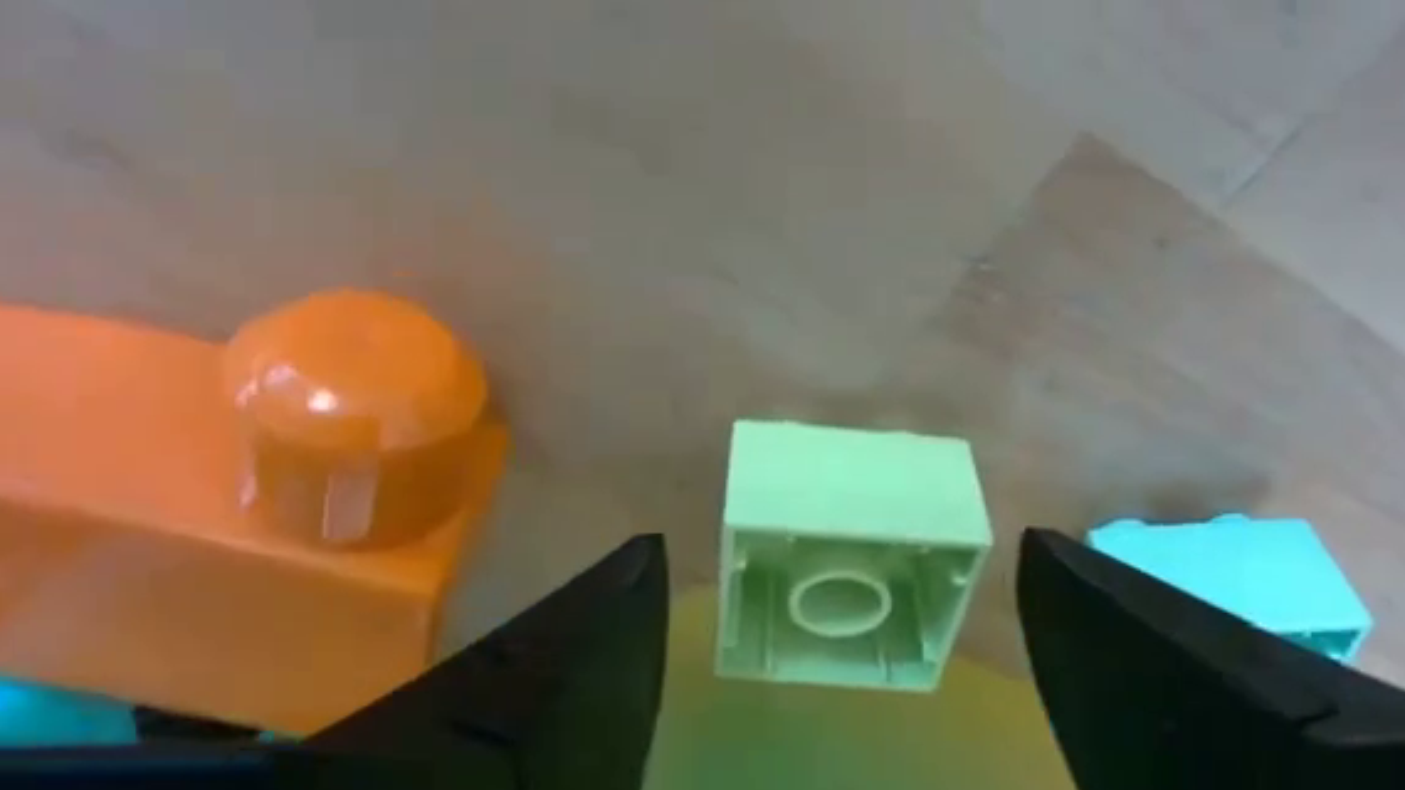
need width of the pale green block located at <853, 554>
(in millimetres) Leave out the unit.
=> 32
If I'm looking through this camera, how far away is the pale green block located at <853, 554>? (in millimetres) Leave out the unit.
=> 101
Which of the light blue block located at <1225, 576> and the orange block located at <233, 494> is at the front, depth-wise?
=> orange block
